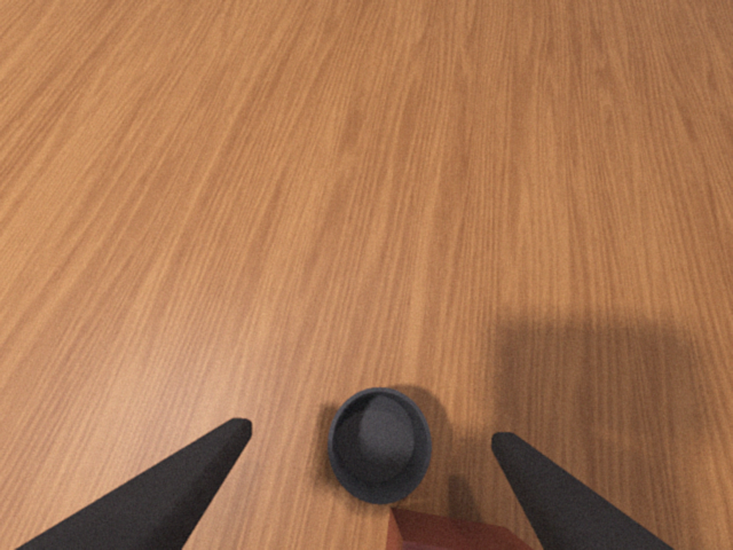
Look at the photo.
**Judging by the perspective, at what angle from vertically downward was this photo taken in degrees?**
22 degrees

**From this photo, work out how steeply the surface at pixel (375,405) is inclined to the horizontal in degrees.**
0 degrees

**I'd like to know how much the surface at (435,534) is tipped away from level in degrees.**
90 degrees

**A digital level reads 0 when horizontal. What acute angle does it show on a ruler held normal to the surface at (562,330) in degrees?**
90 degrees

